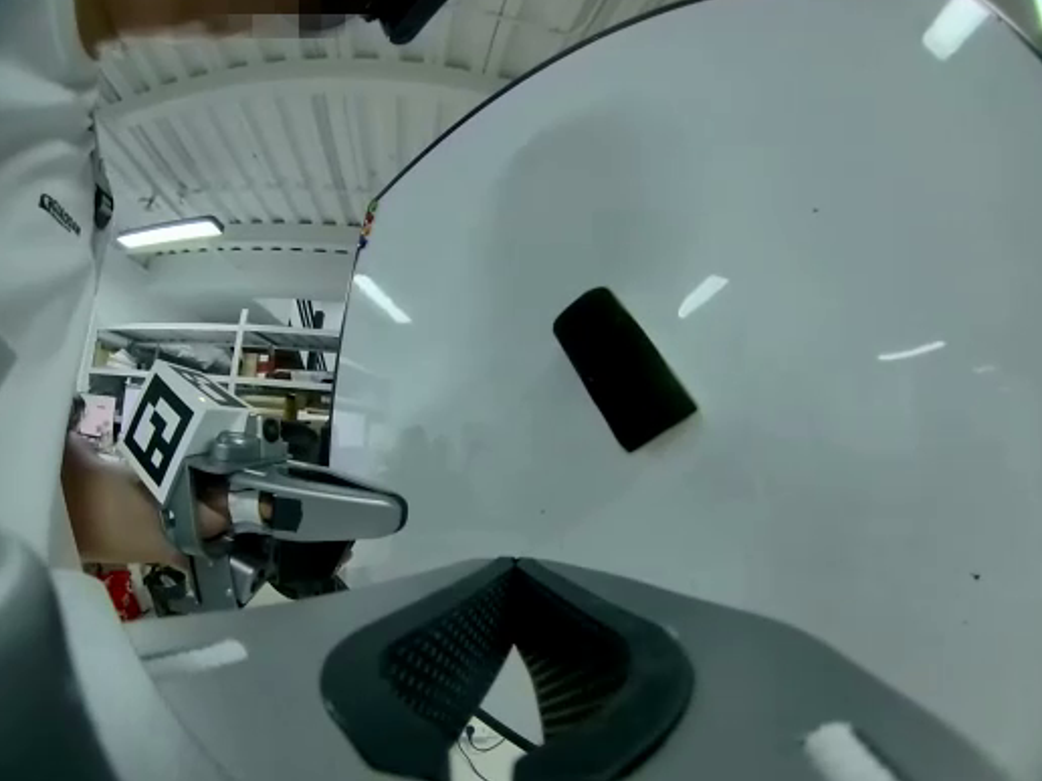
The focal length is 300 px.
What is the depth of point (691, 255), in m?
0.20
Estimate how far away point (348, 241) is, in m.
2.87
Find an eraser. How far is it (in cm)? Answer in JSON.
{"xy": [620, 370], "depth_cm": 22.6}
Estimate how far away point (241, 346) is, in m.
2.30
